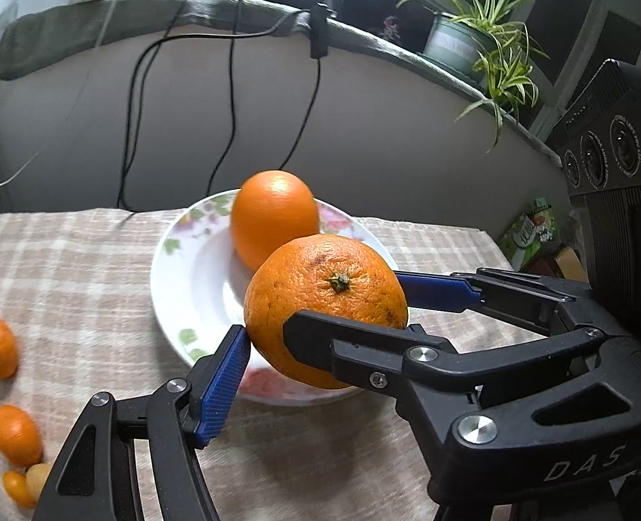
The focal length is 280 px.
From where the camera stands, is the spot at (x=89, y=309) or the spot at (x=315, y=278) closer? spot at (x=315, y=278)
Need the closer of the spot at (x=380, y=250) and the spot at (x=183, y=258) to the camera. spot at (x=183, y=258)
Next, the distance between the spot at (x=89, y=309) and the spot at (x=484, y=167). (Unit: cm) 63.5
